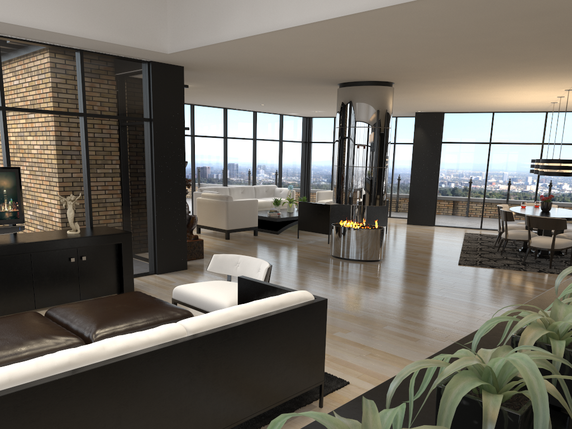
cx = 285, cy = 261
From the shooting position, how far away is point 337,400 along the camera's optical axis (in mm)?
3355

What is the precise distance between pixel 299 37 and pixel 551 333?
4292 millimetres

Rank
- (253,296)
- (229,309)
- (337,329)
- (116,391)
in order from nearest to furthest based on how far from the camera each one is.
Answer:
(116,391)
(229,309)
(253,296)
(337,329)

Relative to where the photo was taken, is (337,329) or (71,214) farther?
(71,214)

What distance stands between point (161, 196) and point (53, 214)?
138 cm

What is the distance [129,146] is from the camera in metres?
6.21

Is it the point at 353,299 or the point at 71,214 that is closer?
the point at 71,214

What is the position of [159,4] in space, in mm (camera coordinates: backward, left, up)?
(-5500, 1411, 2873)

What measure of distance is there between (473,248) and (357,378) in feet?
21.0

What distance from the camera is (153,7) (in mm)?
5458

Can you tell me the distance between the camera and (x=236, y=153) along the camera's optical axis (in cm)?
1256

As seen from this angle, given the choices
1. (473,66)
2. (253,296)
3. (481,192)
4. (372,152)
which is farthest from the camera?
(481,192)

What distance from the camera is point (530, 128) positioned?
1116cm

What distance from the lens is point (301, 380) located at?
3048 millimetres

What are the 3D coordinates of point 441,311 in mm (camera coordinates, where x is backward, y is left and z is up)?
(-5396, -1702, -543)

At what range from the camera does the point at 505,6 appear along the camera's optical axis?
3.63 m

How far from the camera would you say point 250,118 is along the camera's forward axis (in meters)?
12.7

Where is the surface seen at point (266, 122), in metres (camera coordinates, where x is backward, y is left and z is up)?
(-13.13, 0.53, 3.71)

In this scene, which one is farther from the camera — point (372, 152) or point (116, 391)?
point (372, 152)

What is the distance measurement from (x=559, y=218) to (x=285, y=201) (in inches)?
225

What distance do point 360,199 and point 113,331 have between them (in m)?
5.13

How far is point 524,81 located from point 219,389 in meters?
6.65

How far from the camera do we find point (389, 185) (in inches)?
541
